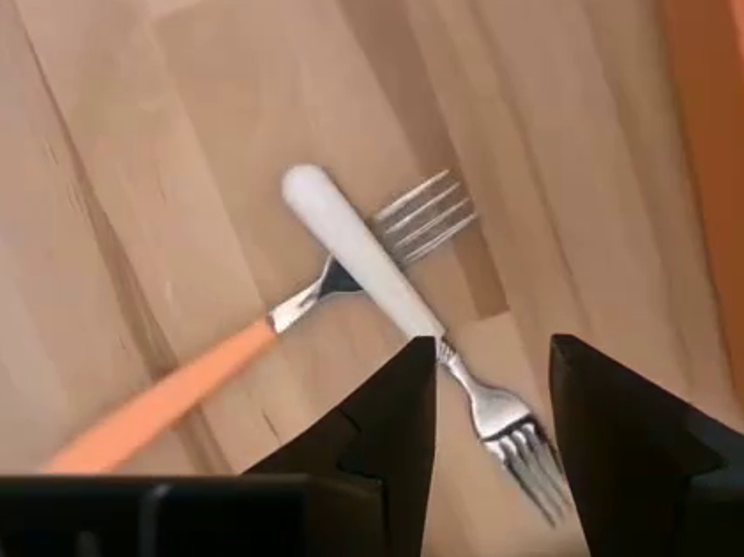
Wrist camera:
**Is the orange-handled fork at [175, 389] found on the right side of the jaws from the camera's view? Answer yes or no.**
no

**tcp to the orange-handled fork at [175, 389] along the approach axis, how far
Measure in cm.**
approximately 10.0 centimeters

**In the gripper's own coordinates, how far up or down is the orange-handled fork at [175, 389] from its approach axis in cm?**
down 7.5 centimeters

